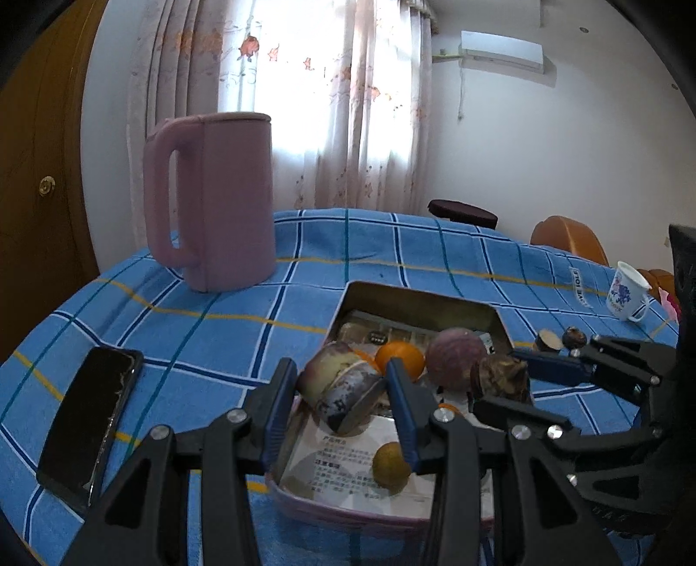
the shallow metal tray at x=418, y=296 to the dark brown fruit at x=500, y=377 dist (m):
0.134
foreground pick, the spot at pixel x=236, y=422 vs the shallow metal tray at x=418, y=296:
spot at pixel x=236, y=422
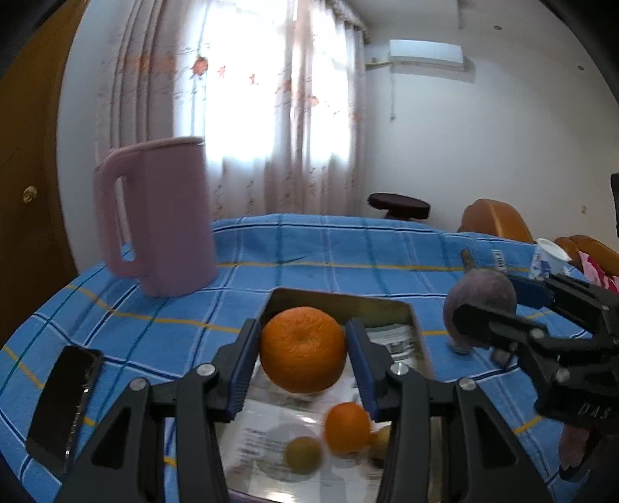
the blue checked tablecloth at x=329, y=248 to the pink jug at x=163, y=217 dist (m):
0.264
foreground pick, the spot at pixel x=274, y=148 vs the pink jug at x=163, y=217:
pink jug at x=163, y=217
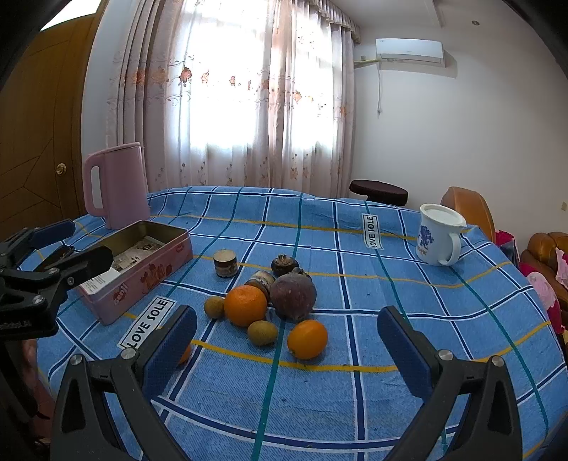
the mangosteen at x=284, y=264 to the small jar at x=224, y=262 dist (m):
0.084
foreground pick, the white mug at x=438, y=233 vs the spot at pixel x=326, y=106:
white mug at x=438, y=233
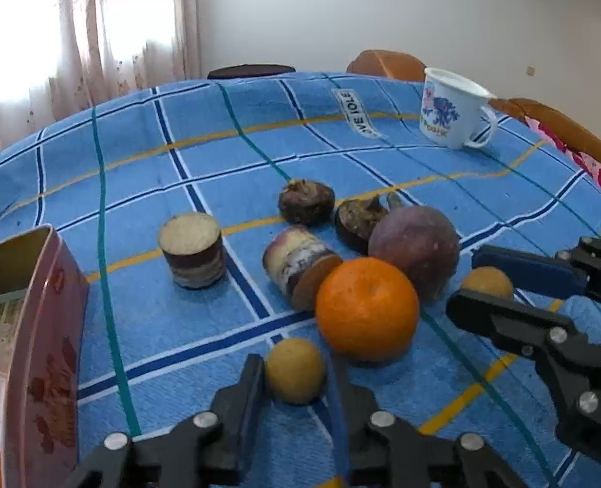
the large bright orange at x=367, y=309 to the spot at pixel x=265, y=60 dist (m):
2.496
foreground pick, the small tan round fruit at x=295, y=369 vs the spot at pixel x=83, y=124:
small tan round fruit at x=295, y=369
